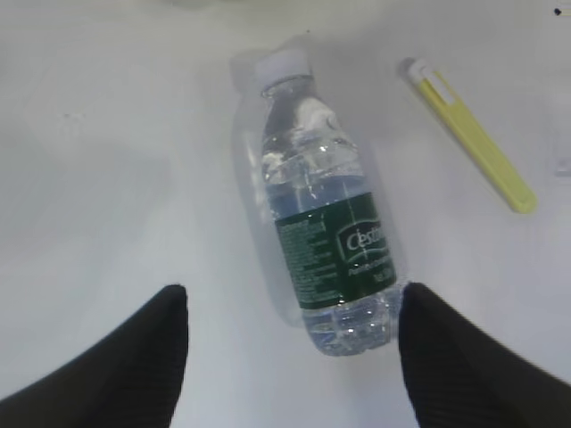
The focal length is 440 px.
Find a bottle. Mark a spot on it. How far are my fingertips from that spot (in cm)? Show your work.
Where the fingertips would meet: at (293, 314), depth ≈ 12.0 cm
Bottle: at (319, 196), depth ≈ 23.6 cm
Forward = object depth - fingertip depth = 23.6 - 12.0 = 11.6 cm
Right of the fingertips ≈ 1.6 cm
Down from the fingertips ≈ -3.3 cm
Distance = sqrt(forward^2 + right^2 + down^2) = sqrt(11.6^2 + 1.6^2 + (-3.3)^2) = 12.2 cm
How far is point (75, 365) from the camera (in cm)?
7.8
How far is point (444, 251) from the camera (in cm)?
29.4
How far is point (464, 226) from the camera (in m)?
0.29
